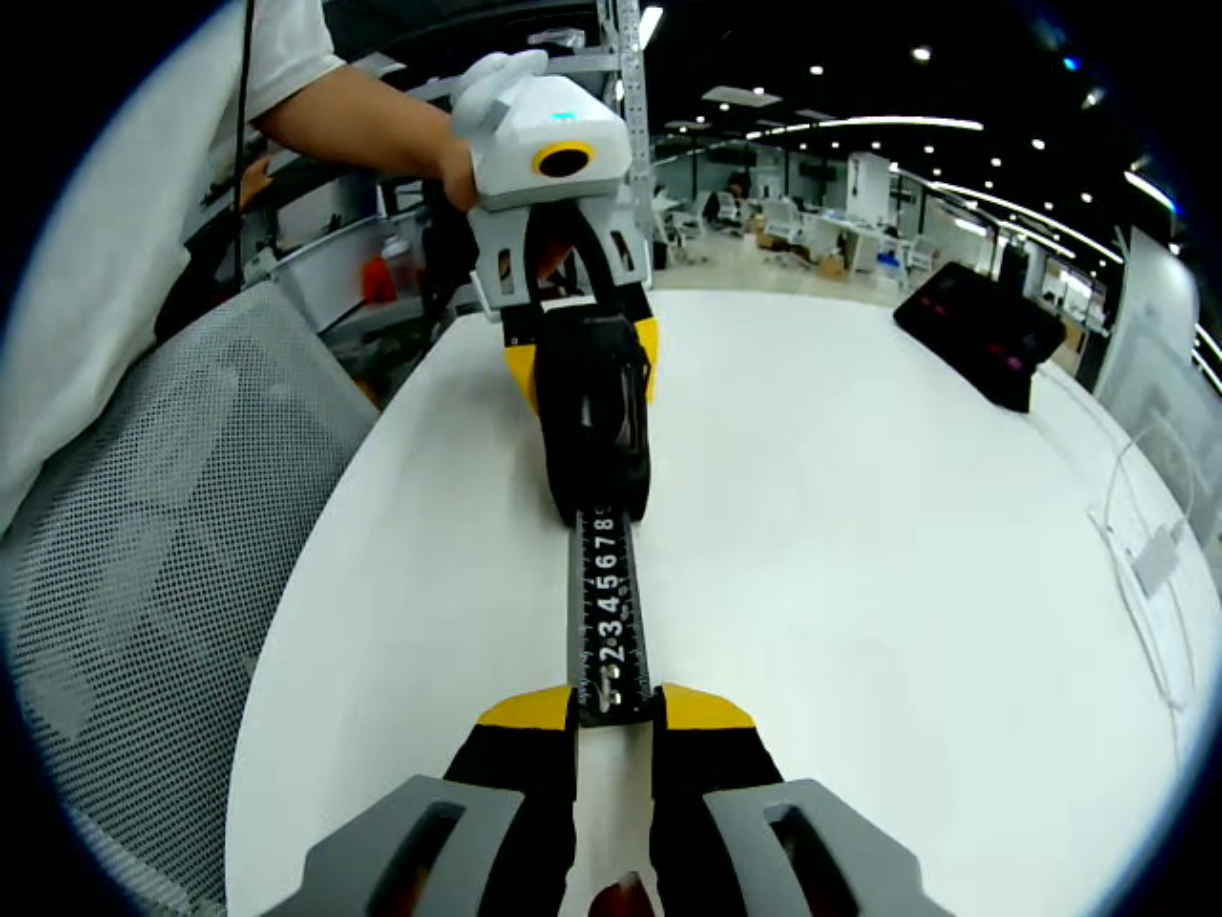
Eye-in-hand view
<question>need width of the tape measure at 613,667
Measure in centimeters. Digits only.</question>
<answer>2.1</answer>
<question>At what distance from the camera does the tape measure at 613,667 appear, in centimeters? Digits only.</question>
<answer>11.8</answer>
